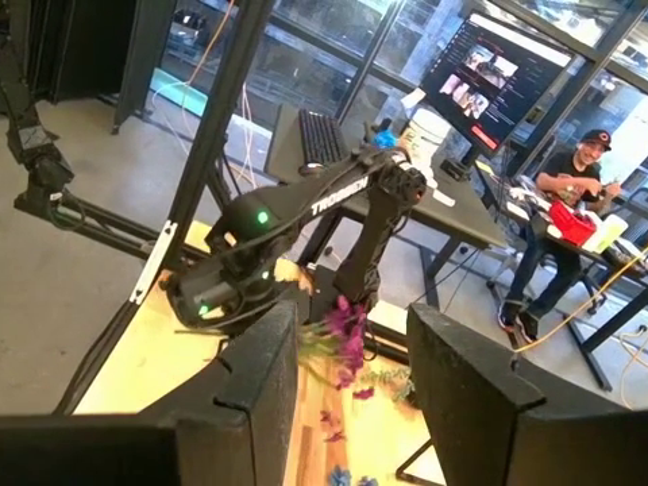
Is the spot at pixel (524, 108) or the seated person at (575, 165) the nearer one?
Answer: The spot at pixel (524, 108) is nearer.
Is the spot at pixel (115, 173) or the spot at pixel (108, 255) the nearer one?
Answer: The spot at pixel (108, 255) is nearer.
Is the spot at pixel (323, 392) or the spot at pixel (644, 382) the nearer one?
Answer: The spot at pixel (323, 392) is nearer.
Is the spot at pixel (447, 292) or the spot at pixel (461, 205) the nearer one?
Answer: The spot at pixel (461, 205) is nearer.
